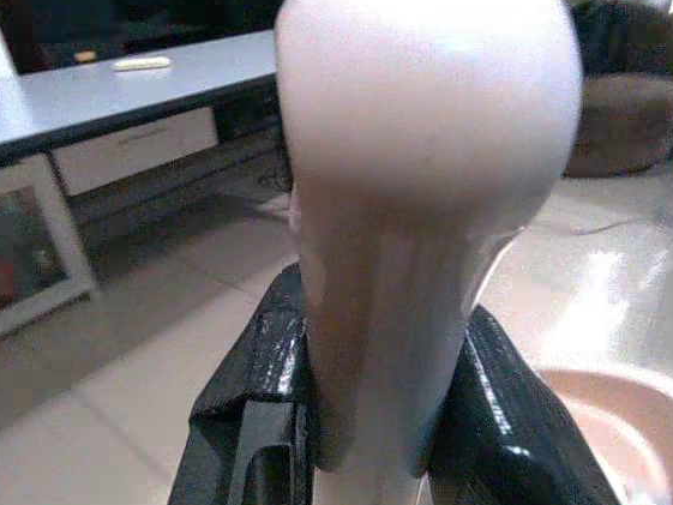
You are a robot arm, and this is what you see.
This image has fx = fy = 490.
| point (x=350, y=370) distance to camera (cm) | 6.0 |
| distance from the broom handle near (x=416, y=206) to point (x=350, y=370) (cm) | 2.1 |
| 3D dist point (x=348, y=490) to point (x=534, y=384) (cm) | 3.5 |
| camera range to the broom handle near (x=416, y=206) (cm) | 5.8 |
| nearest pick (point (x=648, y=503), point (x=266, y=336)) | point (x=266, y=336) |
